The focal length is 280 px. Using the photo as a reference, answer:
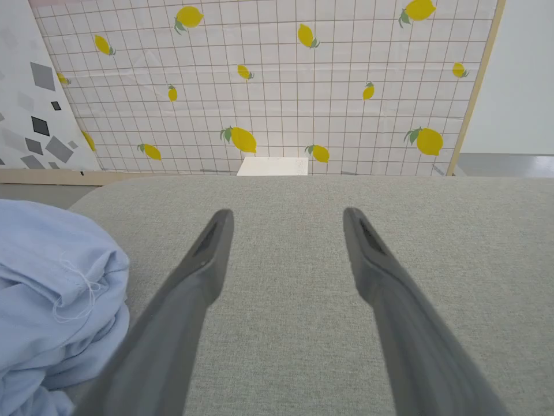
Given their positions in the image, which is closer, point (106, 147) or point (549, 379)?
point (549, 379)

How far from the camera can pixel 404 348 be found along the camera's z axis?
0.07 m

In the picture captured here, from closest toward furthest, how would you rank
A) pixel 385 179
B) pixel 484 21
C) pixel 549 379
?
pixel 549 379, pixel 385 179, pixel 484 21

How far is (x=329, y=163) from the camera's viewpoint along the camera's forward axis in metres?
0.96

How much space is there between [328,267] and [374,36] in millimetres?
708

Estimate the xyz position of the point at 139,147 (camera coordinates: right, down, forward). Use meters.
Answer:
(-0.495, -0.221, 1.010)

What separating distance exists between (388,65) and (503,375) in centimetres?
77.8

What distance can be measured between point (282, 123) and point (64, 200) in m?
0.91

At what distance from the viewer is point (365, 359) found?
0.677ft

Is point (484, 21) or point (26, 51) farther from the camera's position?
point (26, 51)

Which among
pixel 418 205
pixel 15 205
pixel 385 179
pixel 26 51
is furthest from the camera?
pixel 26 51

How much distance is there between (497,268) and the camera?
263 millimetres

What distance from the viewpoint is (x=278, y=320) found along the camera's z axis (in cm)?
23.5

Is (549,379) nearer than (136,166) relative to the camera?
Yes

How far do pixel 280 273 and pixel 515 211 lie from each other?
29.8 centimetres

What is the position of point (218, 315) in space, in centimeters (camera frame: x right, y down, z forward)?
(-5.0, 9.1, 24.4)

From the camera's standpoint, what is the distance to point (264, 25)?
2.403 ft

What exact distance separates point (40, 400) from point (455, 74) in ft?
3.25

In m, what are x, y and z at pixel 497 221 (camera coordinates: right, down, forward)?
(0.255, 0.015, 0.320)

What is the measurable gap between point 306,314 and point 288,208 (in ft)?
0.51

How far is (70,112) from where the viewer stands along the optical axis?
0.95 meters

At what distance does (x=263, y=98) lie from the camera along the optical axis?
0.85 metres

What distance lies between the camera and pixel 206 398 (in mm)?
194
